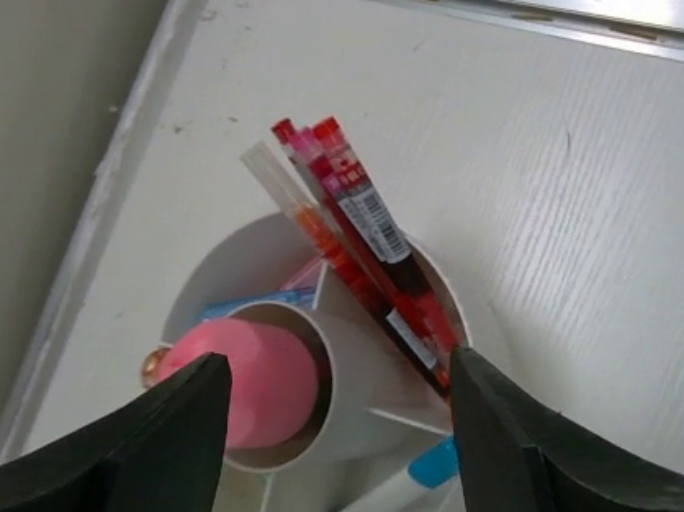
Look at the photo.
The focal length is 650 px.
Going by the image alone, is the white pen at pixel (277, 187) on the right or the left of the blue-capped marker at pixel (400, 493)?
A. right
B. left
B. left
Using the wrist camera's axes, express the position of the white pen at pixel (277, 187) relative to the red pens at pixel (375, 269) as left/right, up/down and forward/back distances.
A. right 0.04 m, then down 0.03 m, then back 0.01 m
B. left 0.04 m, then up 0.03 m, then back 0.01 m
C. left 0.04 m, then down 0.03 m, then back 0.01 m
D. right 0.04 m, then up 0.03 m, then back 0.01 m
B. left 0.04 m, then up 0.03 m, then back 0.01 m
The blue-capped marker at pixel (400, 493) remains still. In the picture, must the white pen at pixel (277, 187) travel down or up to get to it?
A. up
B. down
B. down
